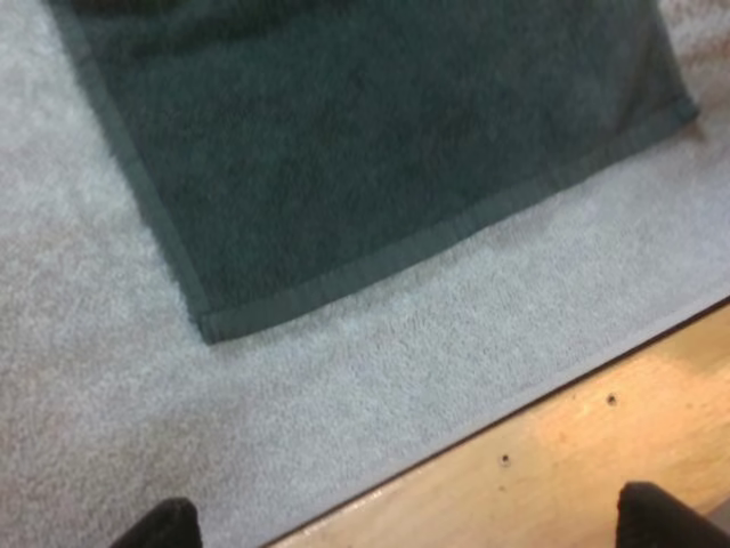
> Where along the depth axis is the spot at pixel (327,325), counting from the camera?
32.1 centimeters
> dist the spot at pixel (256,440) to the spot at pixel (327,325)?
6.0 centimeters
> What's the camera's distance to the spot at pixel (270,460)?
31.2 centimeters
